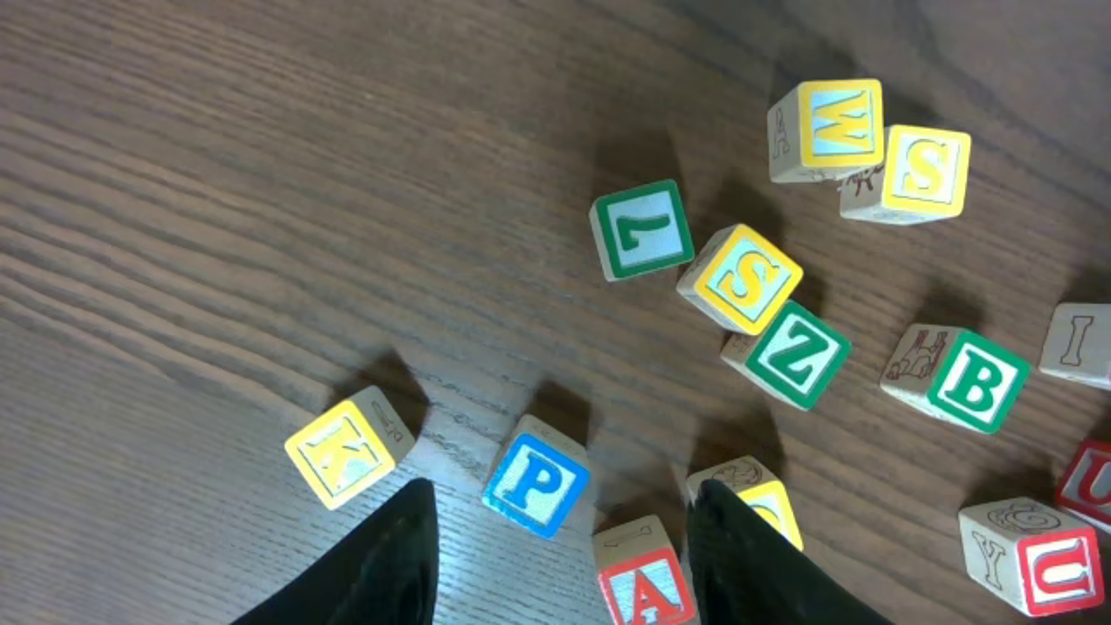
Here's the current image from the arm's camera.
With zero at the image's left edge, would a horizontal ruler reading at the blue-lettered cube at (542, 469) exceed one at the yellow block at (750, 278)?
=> no
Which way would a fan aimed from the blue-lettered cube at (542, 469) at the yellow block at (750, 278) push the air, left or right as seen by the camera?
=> right
